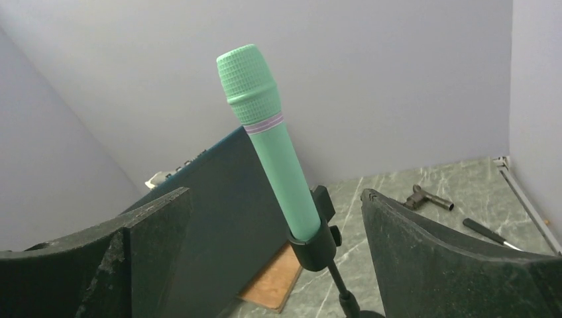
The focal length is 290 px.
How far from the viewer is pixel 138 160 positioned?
1010 mm

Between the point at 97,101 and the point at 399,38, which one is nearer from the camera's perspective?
the point at 399,38

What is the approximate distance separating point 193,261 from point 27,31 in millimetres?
813

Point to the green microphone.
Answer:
[272, 152]

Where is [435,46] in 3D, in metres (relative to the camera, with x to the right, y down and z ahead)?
(0.321, -0.239, 0.613)

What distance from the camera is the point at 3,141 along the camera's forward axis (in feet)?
2.458

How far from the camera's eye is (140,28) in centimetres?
73.1

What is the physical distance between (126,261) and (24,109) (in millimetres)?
1013

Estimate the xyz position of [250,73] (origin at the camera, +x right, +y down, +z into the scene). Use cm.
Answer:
(-2.8, -6.6, 22.8)

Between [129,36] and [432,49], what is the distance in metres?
0.744

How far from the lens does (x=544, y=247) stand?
0.511 meters

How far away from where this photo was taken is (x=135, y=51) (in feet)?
2.532

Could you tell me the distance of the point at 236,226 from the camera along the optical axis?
0.656m

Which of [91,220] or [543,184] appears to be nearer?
[543,184]

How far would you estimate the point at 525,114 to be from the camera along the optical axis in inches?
22.99

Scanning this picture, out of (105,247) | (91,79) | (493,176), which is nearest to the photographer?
(105,247)

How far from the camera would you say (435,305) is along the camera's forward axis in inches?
2.95

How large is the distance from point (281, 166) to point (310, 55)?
1.628 feet
